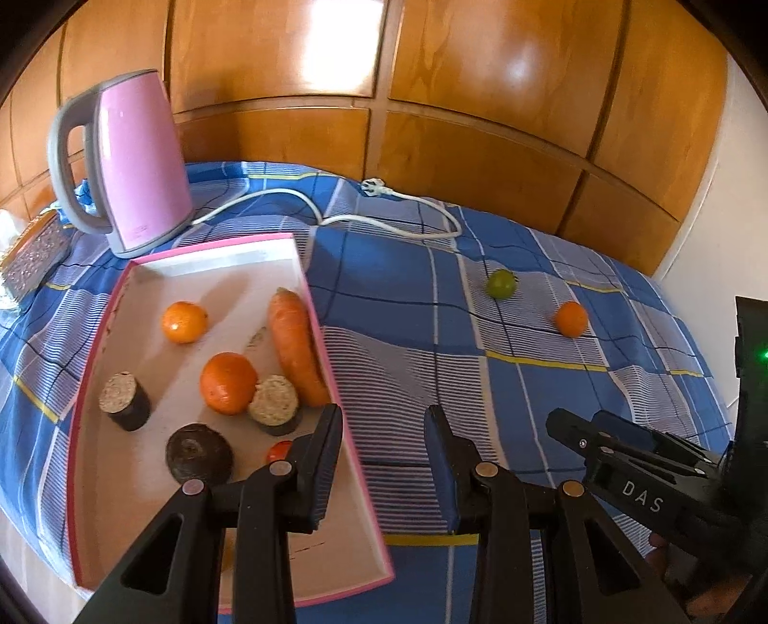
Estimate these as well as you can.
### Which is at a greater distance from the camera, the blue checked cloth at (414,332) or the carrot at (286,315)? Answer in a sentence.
Between the blue checked cloth at (414,332) and the carrot at (286,315), the object deeper in the scene is the blue checked cloth.

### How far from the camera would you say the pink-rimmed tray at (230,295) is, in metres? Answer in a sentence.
The pink-rimmed tray at (230,295) sits 0.242m from the camera.

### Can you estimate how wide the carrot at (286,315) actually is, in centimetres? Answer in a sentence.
The span of the carrot at (286,315) from edge to edge is 2.5cm.

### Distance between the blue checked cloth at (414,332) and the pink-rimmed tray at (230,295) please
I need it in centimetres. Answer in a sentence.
The vector from the blue checked cloth at (414,332) to the pink-rimmed tray at (230,295) has a length of 16.9cm.

